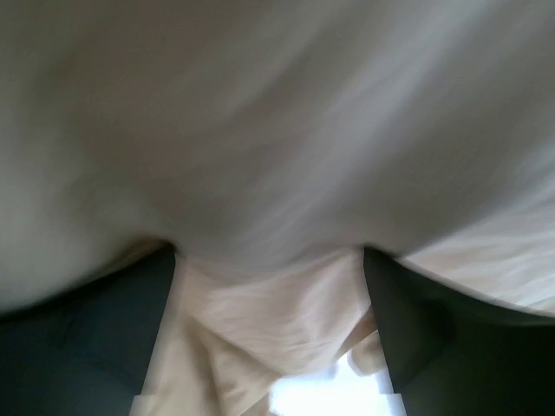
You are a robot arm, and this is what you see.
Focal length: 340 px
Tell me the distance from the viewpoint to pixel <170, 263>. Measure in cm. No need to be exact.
Maybe 13 centimetres.
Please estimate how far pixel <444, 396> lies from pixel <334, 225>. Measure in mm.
approx 67 millimetres
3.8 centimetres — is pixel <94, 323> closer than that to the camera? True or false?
False.
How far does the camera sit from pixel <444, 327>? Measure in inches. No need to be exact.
Looks like 3 inches.
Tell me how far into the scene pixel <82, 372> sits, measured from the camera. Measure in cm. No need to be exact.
I'd say 8 centimetres.
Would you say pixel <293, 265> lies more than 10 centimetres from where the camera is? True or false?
True.
